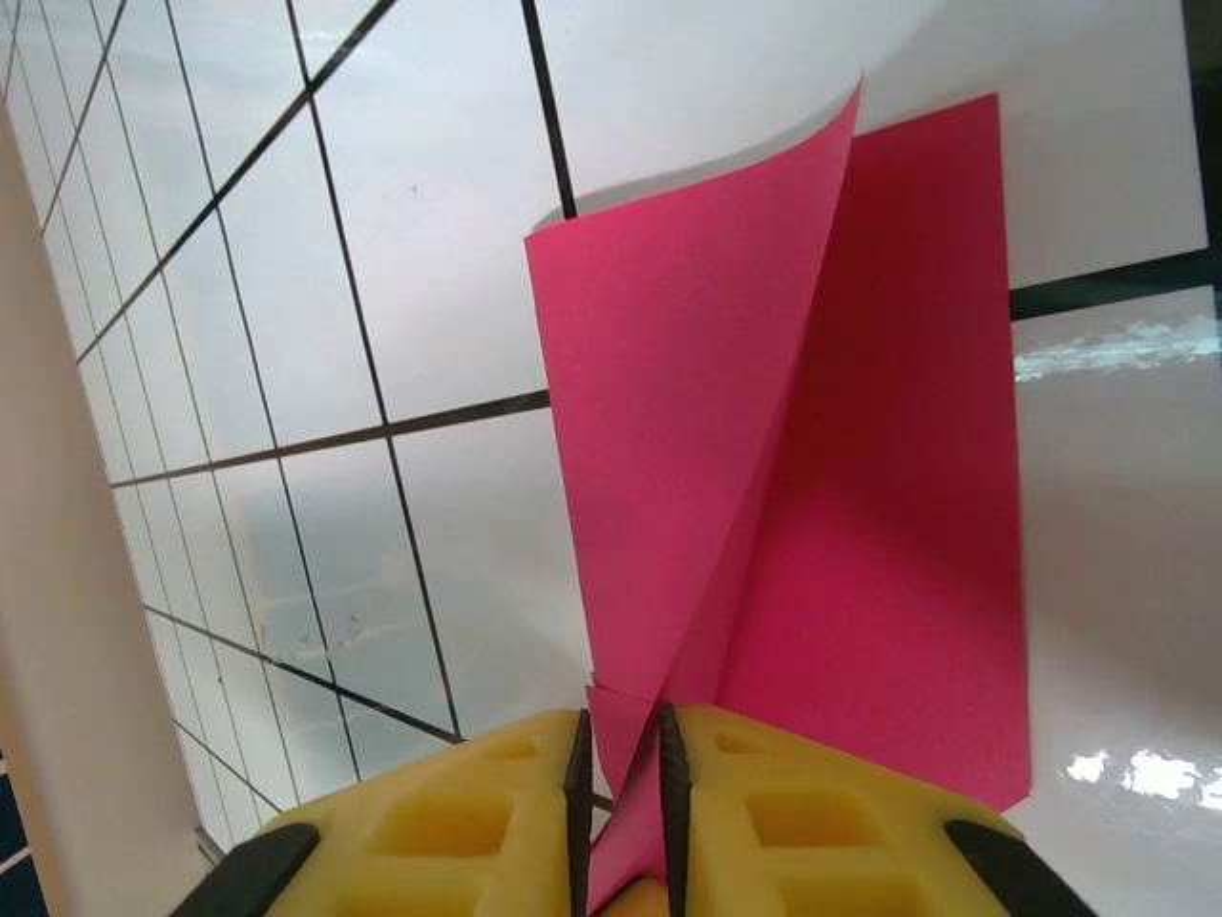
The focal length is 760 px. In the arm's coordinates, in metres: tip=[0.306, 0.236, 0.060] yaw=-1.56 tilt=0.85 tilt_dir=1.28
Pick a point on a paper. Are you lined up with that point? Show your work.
Paper: pixel (879, 480)
Going straight down, the gripper lands at: (834, 626)
Offset right in the image ≈ 0.007 m
Offset up in the image ≈ 0.026 m
Image right, in the arm's axes = (cos(yaw), sin(yaw)) = (cos(-1.56), sin(-1.56)) = (0.011, -1.000)
Image up, in the arm's axes = (-sin(yaw), cos(yaw)) = (1.000, 0.011)
Move = offset right · image right + offset up · image up = 0.007 · (0.011, -1.000) + 0.026 · (1.000, 0.011) = (0.026, -0.007) m
New position = tip + move = (0.306, 0.236) + (0.026, -0.007) = (0.332, 0.229) m
Length of the move = √(0.026² + (-0.007)²) = 0.027 m
Lined up (within 0.02 m)? 0.027 ≥ 0.02, so no
